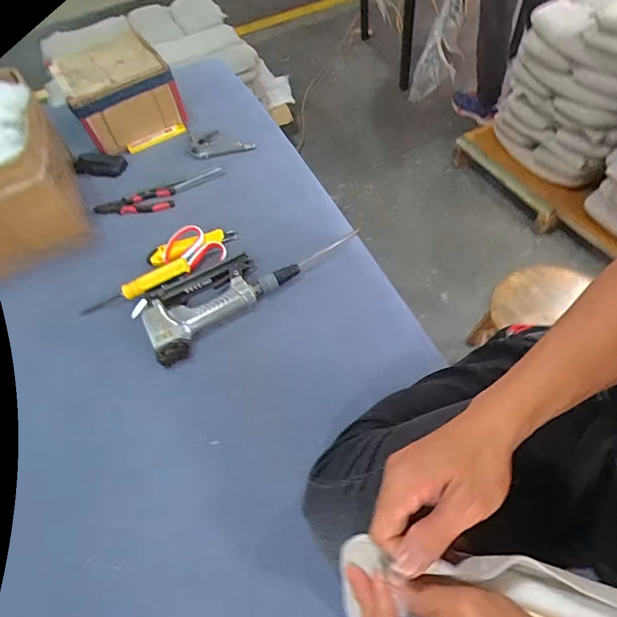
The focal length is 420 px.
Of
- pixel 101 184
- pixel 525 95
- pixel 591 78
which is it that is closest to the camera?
pixel 101 184

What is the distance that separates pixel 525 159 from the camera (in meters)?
1.651

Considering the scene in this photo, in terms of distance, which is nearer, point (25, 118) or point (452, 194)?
point (25, 118)

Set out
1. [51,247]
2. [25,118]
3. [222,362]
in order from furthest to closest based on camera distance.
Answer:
[51,247] > [25,118] > [222,362]

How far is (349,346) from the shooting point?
0.635 meters

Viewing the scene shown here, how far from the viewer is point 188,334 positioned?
638mm

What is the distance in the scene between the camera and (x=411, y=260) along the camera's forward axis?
5.347 ft

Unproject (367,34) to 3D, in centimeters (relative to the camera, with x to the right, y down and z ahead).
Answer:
(33.4, -155.8, 241.4)

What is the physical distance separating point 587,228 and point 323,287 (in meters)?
1.300

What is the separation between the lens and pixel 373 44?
99.23 inches

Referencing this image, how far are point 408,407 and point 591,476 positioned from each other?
7.04 inches

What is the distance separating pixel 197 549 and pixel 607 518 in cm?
42.5

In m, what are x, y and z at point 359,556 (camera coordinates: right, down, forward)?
(0.039, 0.189, 0.322)

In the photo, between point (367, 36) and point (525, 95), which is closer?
point (525, 95)

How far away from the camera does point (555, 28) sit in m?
1.330

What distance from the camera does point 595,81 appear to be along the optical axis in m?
1.333

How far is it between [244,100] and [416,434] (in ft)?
2.916

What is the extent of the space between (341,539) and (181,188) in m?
0.722

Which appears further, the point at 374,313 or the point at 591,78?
the point at 591,78

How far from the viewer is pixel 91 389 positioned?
0.610 meters

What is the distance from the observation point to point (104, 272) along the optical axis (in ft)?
2.721

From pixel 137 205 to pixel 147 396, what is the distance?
0.417 m

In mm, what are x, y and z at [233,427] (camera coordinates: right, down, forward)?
(-102, 161, 574)
